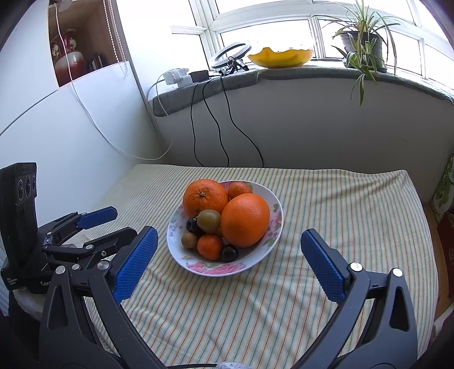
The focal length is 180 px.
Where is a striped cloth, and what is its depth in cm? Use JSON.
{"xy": [260, 317], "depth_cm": 14.7}
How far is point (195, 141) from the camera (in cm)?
58.5
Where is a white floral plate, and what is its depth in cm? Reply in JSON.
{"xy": [194, 263], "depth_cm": 20.6}
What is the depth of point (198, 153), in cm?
61.6
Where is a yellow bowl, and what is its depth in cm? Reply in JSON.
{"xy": [290, 58], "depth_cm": 34.1}
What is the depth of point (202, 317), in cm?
16.0
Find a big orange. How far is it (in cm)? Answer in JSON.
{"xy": [245, 218], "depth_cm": 19.8}
